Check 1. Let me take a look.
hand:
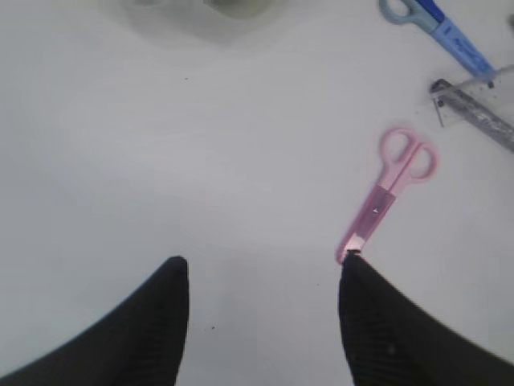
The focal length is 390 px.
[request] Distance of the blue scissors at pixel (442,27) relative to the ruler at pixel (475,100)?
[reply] 6.5 cm
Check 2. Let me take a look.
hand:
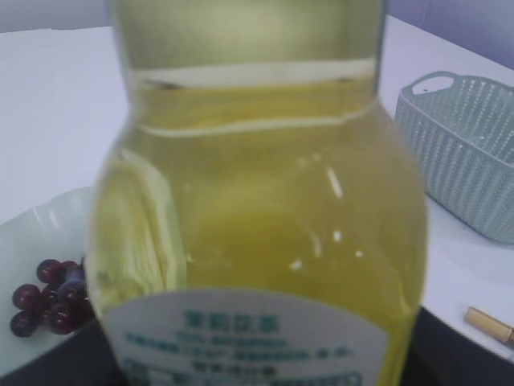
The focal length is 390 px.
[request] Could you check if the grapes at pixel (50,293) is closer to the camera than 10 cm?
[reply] No
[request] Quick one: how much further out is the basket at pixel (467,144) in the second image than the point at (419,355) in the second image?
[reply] 30.3 cm
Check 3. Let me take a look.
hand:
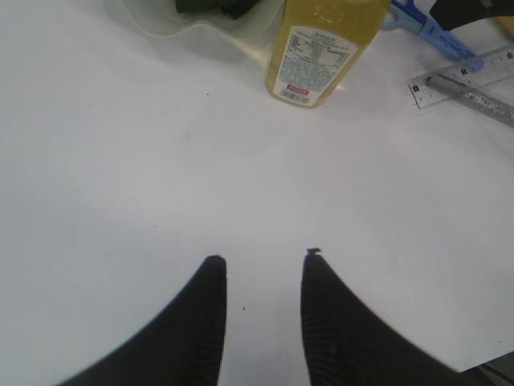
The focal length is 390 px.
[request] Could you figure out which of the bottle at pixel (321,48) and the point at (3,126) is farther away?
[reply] The point at (3,126)
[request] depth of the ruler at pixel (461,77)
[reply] 37.3 cm
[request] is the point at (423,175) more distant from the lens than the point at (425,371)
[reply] Yes
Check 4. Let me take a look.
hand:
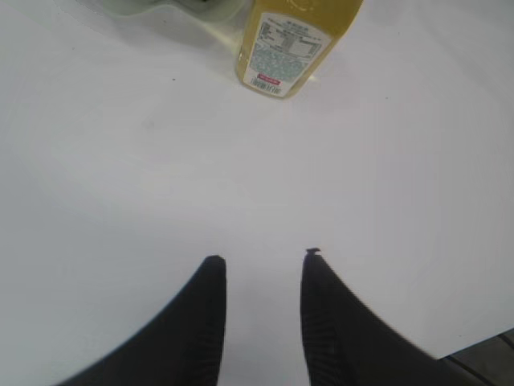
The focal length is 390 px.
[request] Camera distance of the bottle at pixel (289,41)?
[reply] 24.0 cm
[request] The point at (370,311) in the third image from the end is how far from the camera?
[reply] 8.9 cm
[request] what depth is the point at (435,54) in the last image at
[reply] 37.4 cm
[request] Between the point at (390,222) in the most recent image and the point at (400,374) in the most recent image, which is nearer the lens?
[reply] The point at (400,374) in the most recent image
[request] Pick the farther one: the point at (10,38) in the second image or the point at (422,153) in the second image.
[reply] The point at (10,38) in the second image
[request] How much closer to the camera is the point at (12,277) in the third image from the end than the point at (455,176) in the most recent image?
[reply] 6.0 cm
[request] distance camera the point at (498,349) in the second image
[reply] 30.5 cm
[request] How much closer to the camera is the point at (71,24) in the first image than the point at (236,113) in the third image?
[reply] 6.2 cm
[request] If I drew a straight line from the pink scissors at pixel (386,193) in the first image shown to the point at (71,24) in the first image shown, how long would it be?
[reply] 26.9 cm
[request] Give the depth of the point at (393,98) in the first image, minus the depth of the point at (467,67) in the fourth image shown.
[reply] -5.1 cm
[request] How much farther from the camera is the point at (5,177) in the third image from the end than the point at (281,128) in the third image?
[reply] 10.0 cm
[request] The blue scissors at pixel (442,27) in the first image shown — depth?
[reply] 32.8 cm
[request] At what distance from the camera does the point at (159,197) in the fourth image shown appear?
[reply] 31.8 cm
